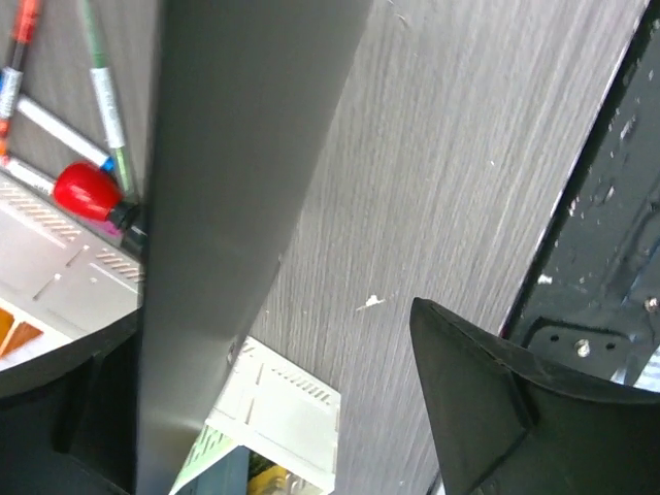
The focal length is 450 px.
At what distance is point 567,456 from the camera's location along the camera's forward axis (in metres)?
0.062

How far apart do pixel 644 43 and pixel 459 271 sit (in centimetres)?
16.3

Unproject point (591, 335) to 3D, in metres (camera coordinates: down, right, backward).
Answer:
(0.065, 0.191, -0.336)

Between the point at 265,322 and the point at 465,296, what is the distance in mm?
156

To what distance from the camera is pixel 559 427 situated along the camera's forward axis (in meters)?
0.064

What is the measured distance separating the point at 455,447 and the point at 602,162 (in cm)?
23.3

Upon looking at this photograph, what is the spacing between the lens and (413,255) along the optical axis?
316 millimetres

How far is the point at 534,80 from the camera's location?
25.0 cm

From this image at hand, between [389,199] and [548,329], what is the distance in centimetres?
15.7

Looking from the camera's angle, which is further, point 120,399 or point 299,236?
point 299,236

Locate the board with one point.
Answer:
(227, 155)

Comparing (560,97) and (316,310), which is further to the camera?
(316,310)

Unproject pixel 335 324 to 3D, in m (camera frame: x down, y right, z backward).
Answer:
(0.061, 0.004, -0.355)

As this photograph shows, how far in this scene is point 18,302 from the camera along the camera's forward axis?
0.254 metres

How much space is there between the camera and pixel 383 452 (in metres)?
0.440

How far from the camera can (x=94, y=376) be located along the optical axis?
0.081 meters

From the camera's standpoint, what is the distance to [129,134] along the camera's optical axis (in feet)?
0.923

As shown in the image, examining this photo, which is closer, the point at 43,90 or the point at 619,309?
the point at 43,90
